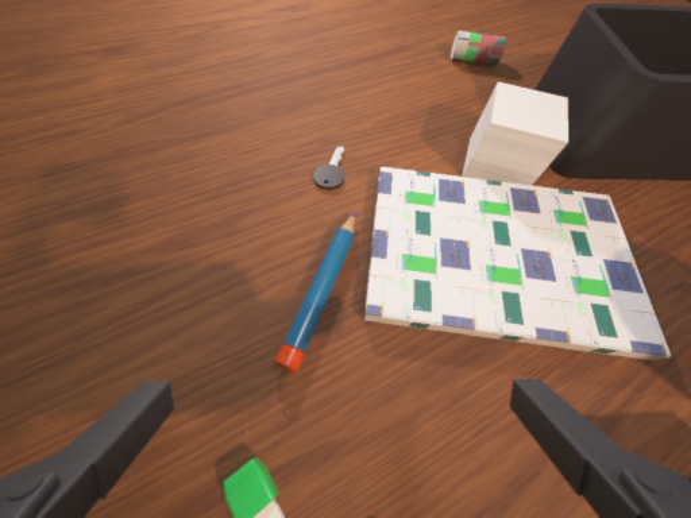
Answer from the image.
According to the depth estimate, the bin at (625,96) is 0.19 m from the camera.
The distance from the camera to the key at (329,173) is 0.24 m.
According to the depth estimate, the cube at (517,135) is 0.21 m from the camera.
